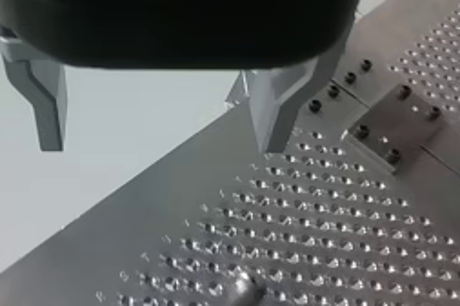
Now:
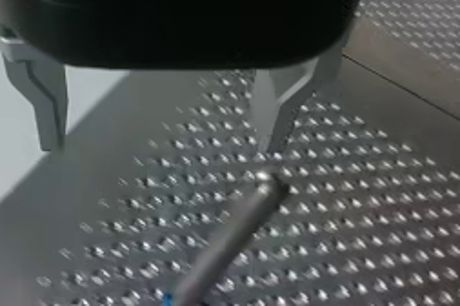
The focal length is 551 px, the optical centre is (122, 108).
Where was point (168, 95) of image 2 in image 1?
[229, 163]
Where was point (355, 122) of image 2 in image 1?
[423, 222]
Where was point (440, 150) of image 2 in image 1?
out of view
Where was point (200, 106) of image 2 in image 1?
[260, 178]
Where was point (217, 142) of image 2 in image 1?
[269, 217]
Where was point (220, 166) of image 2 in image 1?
[267, 242]
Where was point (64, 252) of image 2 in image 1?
[99, 295]
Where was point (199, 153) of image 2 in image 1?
[247, 225]
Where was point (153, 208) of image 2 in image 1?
[191, 270]
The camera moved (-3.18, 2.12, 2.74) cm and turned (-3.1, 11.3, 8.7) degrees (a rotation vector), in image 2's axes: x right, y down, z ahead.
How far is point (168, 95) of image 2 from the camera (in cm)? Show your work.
In image 1: (229, 163)
Lens distortion: small
Corrected for the turn = (229, 163) rotated by (3.1, -11.3, -8.7) degrees = (124, 124)
Shift in x = 124 − 168 = -44 px
Pixels from centre = 124 − 122 = 2 px
Depth = (focal length × move right − pixels from centre × move ahead) ÷ shift = (551 × (-3.18) − 2 × 2.74) ÷ (-44) = (-1752.18 − 5.48) ÷ (-44) = -1757.66 ÷ (-44) = 39.9 cm
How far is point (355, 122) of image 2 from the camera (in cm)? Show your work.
In image 1: (423, 222)
Lens distortion: small
Corrected for the turn = (423, 222) rotated by (3.1, -11.3, -8.7) degrees = (303, 148)
Shift in x = 303 − 355 = -52 px
Pixels from centre = 303 − 122 = 181 px
Depth = (focal length × move right − pixels from centre × move ahead) ÷ shift = (551 × (-3.18) − 181 × 2.74) ÷ (-52) = (-1752.18 − 495.94) ÷ (-52) = -2248.12 ÷ (-52) = 43.2 cm
